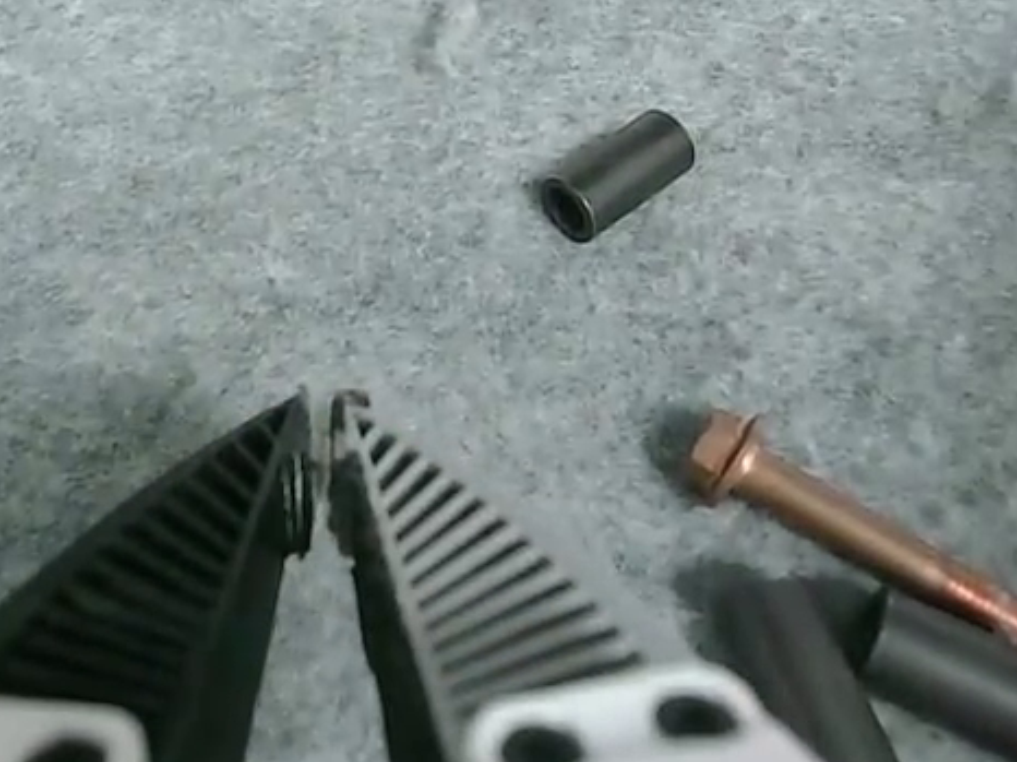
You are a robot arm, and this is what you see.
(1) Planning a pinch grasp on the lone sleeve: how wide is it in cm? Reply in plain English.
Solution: A gripper closing on the lone sleeve needs an opening of about 2.0 centimetres.
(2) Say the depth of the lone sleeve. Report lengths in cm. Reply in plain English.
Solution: The distance between the camera and the lone sleeve comes out to 22.9 centimetres.
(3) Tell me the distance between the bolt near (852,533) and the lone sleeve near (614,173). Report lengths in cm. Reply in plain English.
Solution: Taking depth into account, the bolt and the lone sleeve are 9.1 centimetres apart.
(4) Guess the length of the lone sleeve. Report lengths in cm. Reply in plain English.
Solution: The span of the lone sleeve along its longest direction is 3.8 centimetres.
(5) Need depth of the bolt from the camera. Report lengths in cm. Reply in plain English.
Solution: The bolt has a depth from the camera of 18.0 centimetres.
